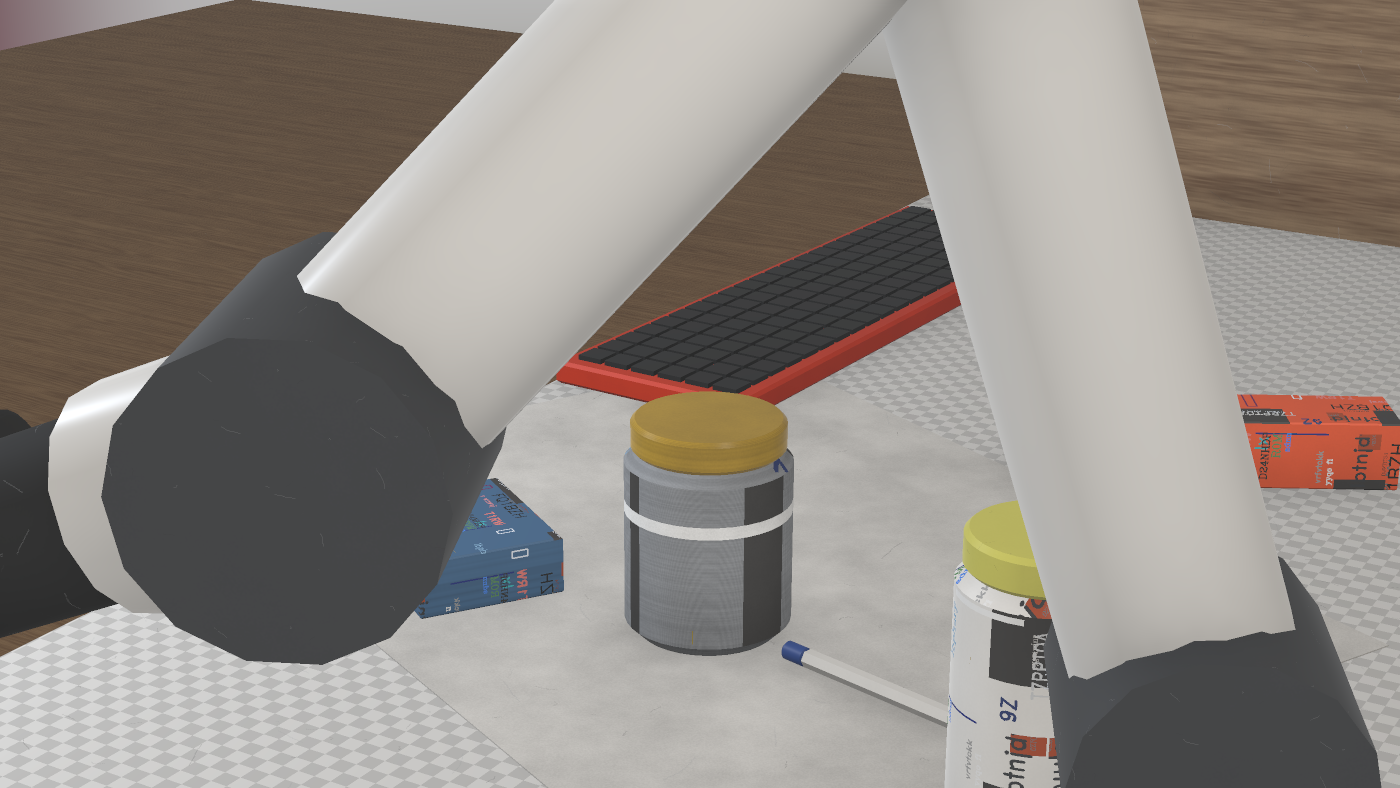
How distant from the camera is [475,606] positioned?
1054 mm

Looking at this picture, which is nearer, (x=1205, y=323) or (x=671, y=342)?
(x=1205, y=323)

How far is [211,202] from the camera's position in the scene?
4875 millimetres

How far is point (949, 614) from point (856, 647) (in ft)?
0.188

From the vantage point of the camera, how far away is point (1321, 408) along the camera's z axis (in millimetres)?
1208

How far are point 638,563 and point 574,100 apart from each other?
1.411ft

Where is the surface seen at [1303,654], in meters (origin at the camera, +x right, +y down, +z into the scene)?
(0.180, 0.078, 0.678)

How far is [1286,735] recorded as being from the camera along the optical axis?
2.172ft

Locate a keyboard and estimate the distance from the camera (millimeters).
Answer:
(785,319), 1415 millimeters

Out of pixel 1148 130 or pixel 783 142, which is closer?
pixel 1148 130

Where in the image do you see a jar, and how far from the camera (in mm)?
(708, 523), 982 mm

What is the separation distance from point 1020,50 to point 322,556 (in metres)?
0.232

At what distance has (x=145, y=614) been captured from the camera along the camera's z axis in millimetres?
1049

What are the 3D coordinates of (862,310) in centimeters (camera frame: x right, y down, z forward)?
(10.3, -5.3, 143.4)

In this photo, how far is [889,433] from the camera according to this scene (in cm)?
127.5

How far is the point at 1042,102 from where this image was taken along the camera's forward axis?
24.46 inches

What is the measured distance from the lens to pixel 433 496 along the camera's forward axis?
1.944 ft

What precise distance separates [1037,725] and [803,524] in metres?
0.358

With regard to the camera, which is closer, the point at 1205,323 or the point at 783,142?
the point at 1205,323
